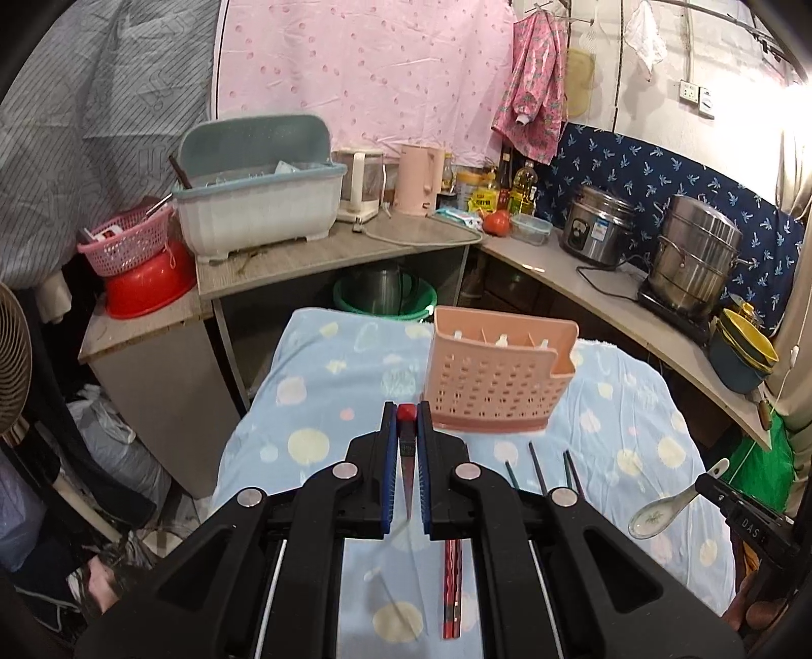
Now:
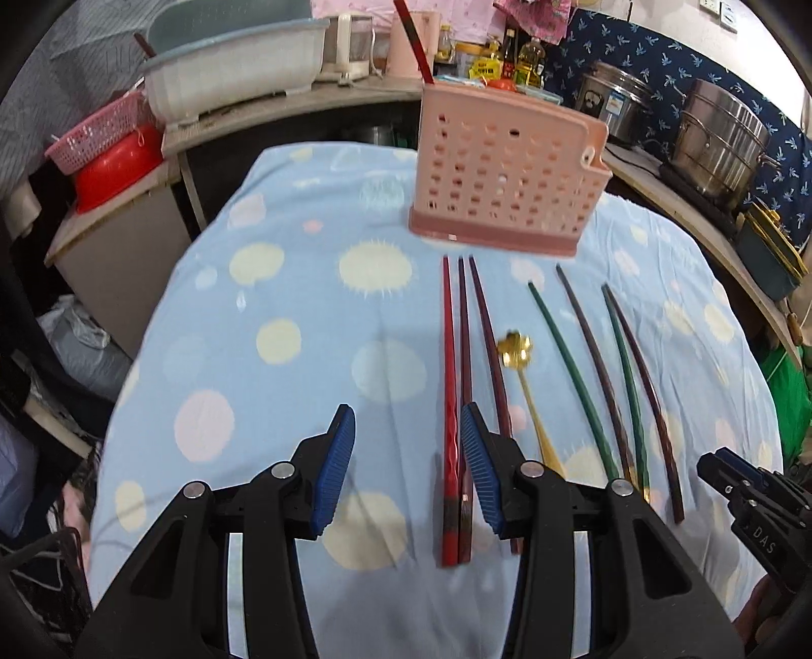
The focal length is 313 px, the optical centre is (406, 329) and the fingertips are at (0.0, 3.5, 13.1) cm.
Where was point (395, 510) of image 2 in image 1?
[416, 611]
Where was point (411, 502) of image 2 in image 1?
[426, 609]
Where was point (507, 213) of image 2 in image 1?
[493, 412]
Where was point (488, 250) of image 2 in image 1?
[479, 435]
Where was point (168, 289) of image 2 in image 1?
[231, 450]
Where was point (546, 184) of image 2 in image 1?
[523, 392]
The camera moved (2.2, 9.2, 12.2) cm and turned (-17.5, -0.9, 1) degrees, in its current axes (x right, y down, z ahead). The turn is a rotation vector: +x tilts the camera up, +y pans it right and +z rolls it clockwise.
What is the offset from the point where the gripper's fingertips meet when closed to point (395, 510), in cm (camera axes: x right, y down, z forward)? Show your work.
Match in image 1: (416, 611)
Lens distortion: too large to triangulate
Estimated depth: about 14.9 cm
Right of the camera: about -0.6 cm
Down from the camera: about 9.8 cm
Offset = (right, down, depth) - fingertips = (-0.6, 9.8, 14.9) - (0.0, 3.5, 13.1) = (-0.6, 6.3, 1.8) cm
Is that point where the fingertips would close? no
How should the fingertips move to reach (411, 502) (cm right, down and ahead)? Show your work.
Match in image 1: (426, 609)
Lens distortion: too large to triangulate
Estimated depth: about 15.3 cm
Right of the camera: about 0.3 cm
Down from the camera: about 9.5 cm
Offset = (right, down, depth) - fingertips = (0.3, 9.5, 15.3) - (0.0, 3.5, 13.1) = (0.3, 6.0, 2.2) cm
Is that point where the fingertips would close? no
